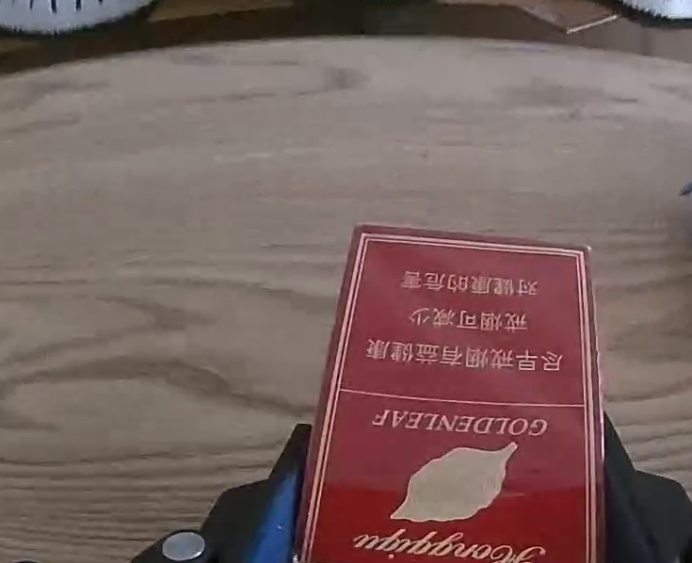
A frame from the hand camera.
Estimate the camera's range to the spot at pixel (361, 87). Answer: 27.5 centimetres
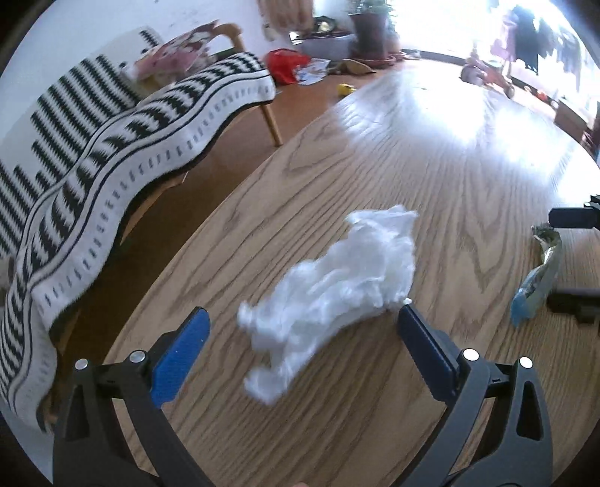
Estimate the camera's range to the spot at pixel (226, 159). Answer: 115.9 centimetres
